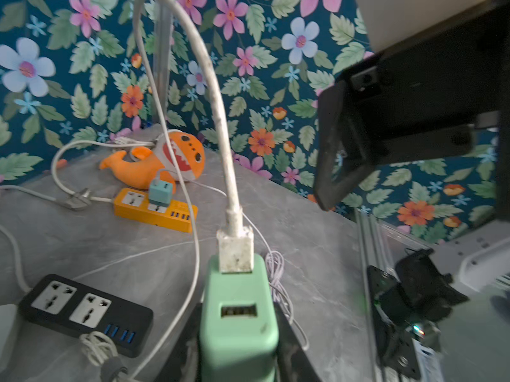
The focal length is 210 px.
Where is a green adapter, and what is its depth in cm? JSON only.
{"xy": [239, 307], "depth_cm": 7.4}
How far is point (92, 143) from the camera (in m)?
0.525
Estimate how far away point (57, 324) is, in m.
0.265
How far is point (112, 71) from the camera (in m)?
0.521
